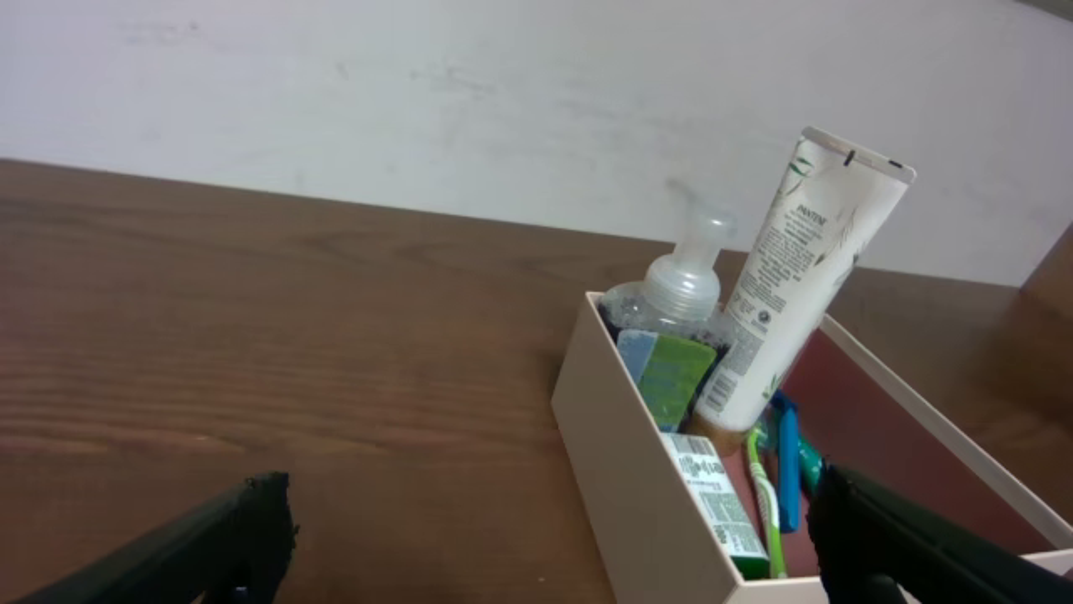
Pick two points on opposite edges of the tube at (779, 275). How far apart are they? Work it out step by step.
True size ≈ 17.6 cm
Edges: (697, 402), (862, 149)
Size in pixels = √((862 - 697)² + (402 - 149)²) = 302 px
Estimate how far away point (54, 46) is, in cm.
45.7
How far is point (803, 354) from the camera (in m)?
0.403
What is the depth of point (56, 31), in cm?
45.2
